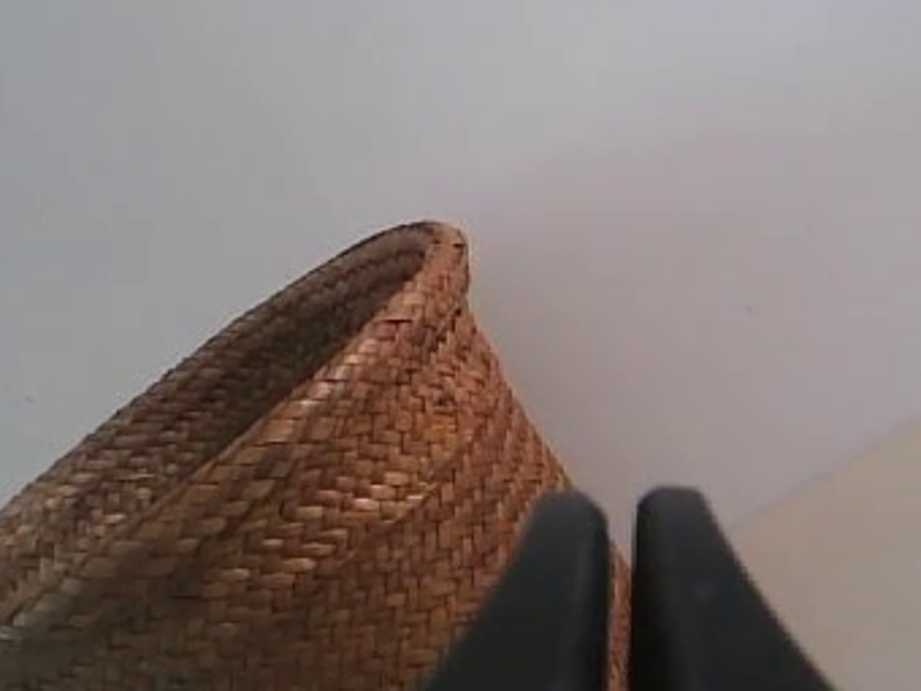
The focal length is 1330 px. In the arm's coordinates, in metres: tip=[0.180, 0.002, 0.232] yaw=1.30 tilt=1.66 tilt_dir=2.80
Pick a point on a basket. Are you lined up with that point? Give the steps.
Basket: pixel (201, 611)
Spot straight below the gripper: below the image
Offset right in the image: about -0.194 m
Offset up in the image: about 0.273 m
Image right, in the arm's axes = (cos(yaw), sin(yaw)) = (cos(1.30), sin(1.30)) = (0.267, 0.964)
Image up, in the arm's axes = (-sin(yaw), cos(yaw)) = (-0.964, 0.267)
Move = offset right * image right + offset up * image up = -0.194 * (0.267, 0.964) + 0.273 * (-0.964, 0.267) = (-0.315, -0.114) m
Goal = tip + move = (0.180, 0.002) + (-0.315, -0.114) = (-0.135, -0.112) m
Distance to move = sqrt((-0.315)^2 + (-0.114)^2) = 0.335 m
Lined up (within 0.02 m)? 0.335 >= 0.02, so no
